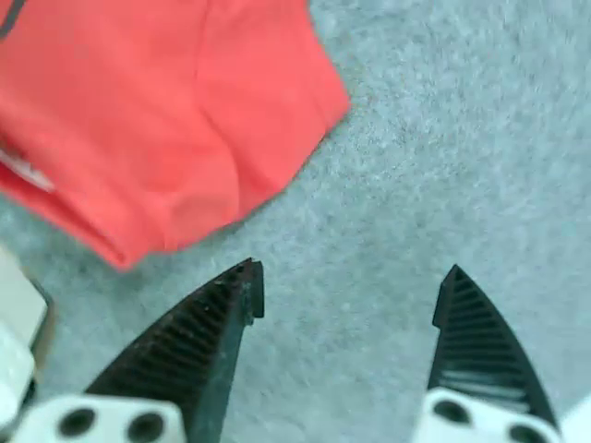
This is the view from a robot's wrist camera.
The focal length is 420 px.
[INFO] the surface at (297, 20) ↔ the surface at (481, 249) distance: 228 millimeters
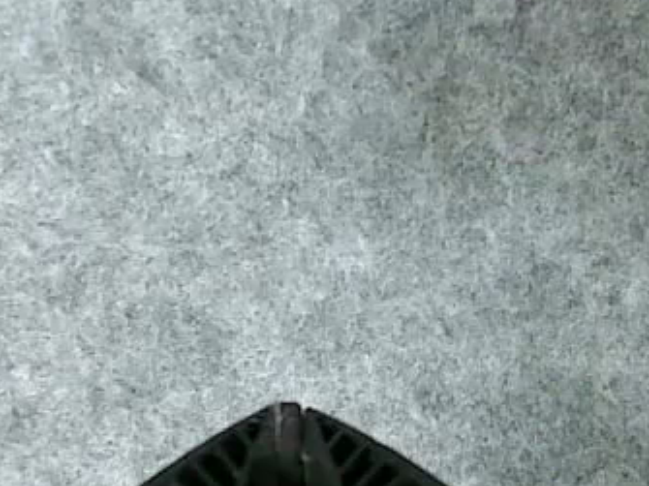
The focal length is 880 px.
[INFO] the surface at (318, 442) ↔ the surface at (632, 62) distance: 104 millimeters
